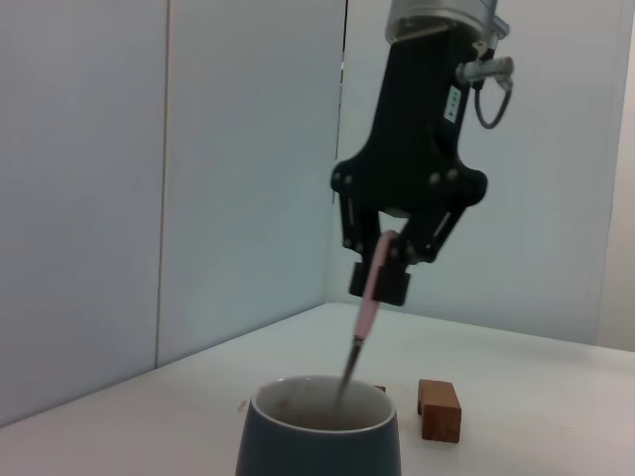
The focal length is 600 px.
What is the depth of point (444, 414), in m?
0.480
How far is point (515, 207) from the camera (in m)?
0.884
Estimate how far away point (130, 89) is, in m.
0.560
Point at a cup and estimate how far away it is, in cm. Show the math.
Pixel: (296, 435)
Edges: (244, 425), (397, 425)
Span in pixels = 397 - 244 = 153 px
Real span ≈ 7.6 cm
Depth = focal length * real span / span in pixels = 600 * 7.6 / 153 = 29.8 cm
